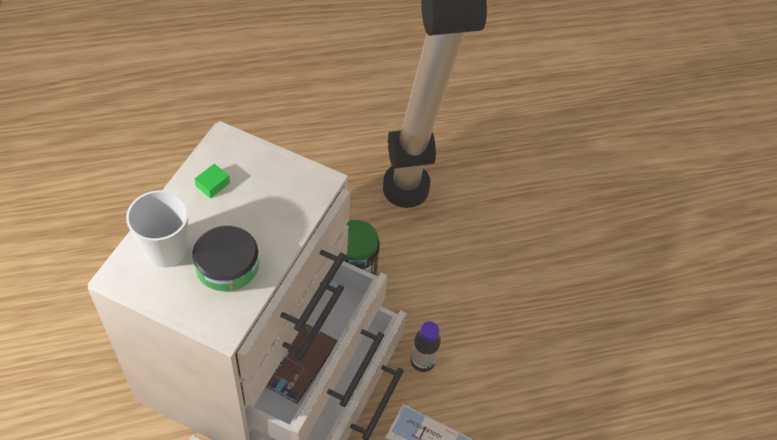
How far is the cup @ <159, 223> from me, looking through this camera in m?
1.19
How far is the block @ <212, 181> from me, looking through this camera in m?
1.24
How far is the bottle @ <425, 347> from me, looking through this camera in m?
1.45
